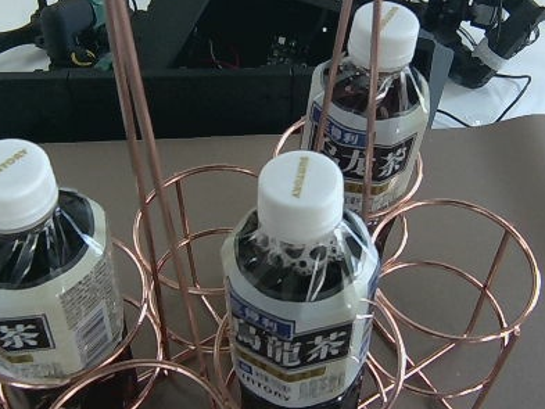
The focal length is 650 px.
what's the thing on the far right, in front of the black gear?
It's an empty ring slot of a copper-coloured wire rack.
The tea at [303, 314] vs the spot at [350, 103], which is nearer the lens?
tea at [303, 314]
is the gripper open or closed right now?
Can't tell, the gripper's fingers aren't clearly visible in this view.
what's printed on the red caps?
The caps are white, with SUNTORY printed on them.
